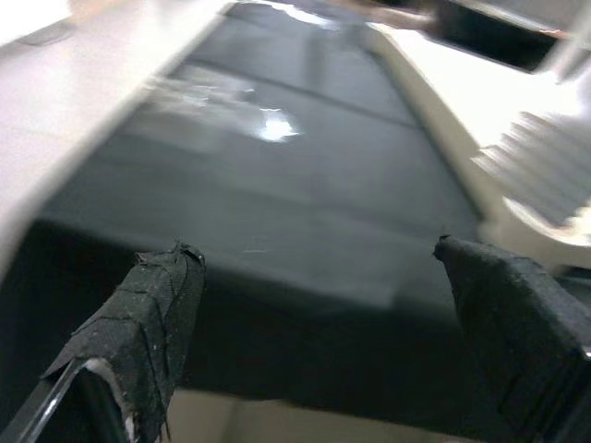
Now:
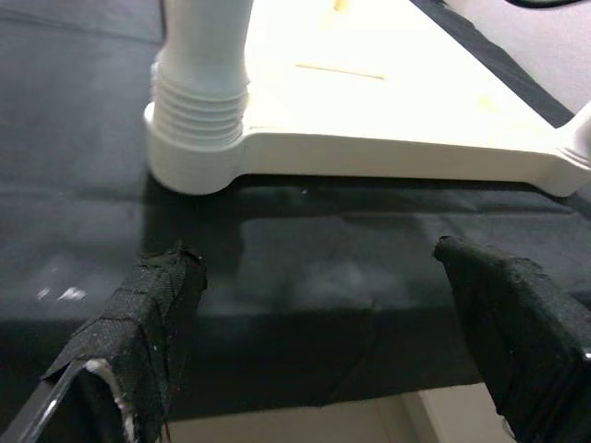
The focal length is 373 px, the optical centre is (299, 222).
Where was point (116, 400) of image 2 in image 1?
on the gripper
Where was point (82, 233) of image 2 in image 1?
hidden
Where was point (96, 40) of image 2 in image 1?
[392, 154]
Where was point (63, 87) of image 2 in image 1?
[393, 184]
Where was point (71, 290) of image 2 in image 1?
hidden
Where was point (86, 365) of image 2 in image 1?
on the gripper
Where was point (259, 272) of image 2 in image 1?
hidden
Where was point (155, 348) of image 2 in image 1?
on the gripper
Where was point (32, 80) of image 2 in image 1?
[377, 178]
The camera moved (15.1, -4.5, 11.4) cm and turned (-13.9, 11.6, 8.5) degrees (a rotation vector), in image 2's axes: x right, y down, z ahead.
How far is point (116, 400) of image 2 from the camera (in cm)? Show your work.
Match in image 1: it moves with the camera, so can't triangulate
Depth by eye ~ 6.0 cm
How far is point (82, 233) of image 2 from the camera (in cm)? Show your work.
Match in image 1: hidden, so can't triangulate
Depth by eye ~ 16.6 cm
